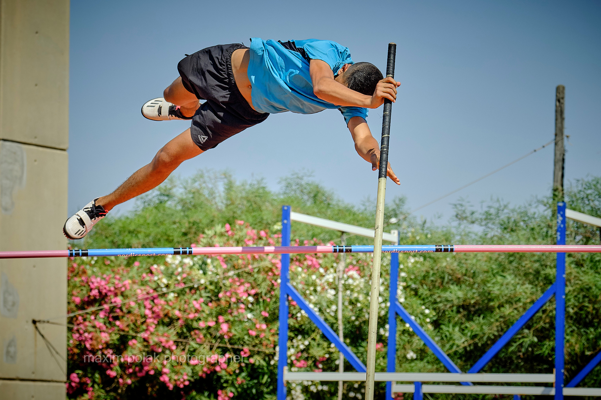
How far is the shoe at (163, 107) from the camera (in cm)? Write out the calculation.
Opposite edges: (147, 118), (191, 117)
Actual size parallel to the image plane ≈ 17.7 cm
Size in pixels = sqrt((191 - 147)^2 + (118 - 117)^2) = 44 px
Focal length ≈ 2500 px
Distance = focal length * actual size / size in pixels = 2500 * 17.7 / 44 = 1005.7 cm
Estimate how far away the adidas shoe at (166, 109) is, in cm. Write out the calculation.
Opposite edges: (147, 118), (191, 117)
Actual size parallel to the image plane ≈ 17.8 cm
Size in pixels = sqrt((191 - 147)^2 + (118 - 117)^2) = 44 px
Distance = focal length * actual size / size in pixels = 2500 * 17.8 / 44 = 1011.4 cm
